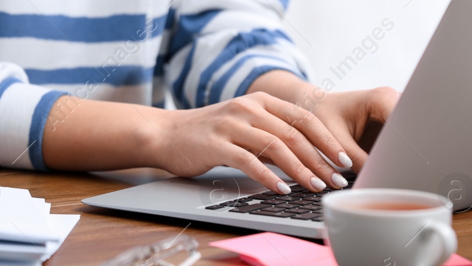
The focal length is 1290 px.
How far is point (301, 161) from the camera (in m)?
1.352
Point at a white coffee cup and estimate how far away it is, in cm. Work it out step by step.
Pixel: (388, 239)
Opposite edges: (325, 229), (456, 249)
Size in the image = sqrt((456 - 325)^2 + (249 - 229)^2) = 133 px
Actual size ≈ 9.9 cm
Distance = focal length * actual size / size in the image = 1290 * 9.9 / 133 = 96.0 cm
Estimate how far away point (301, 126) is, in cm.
136.1
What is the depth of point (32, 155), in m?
1.517
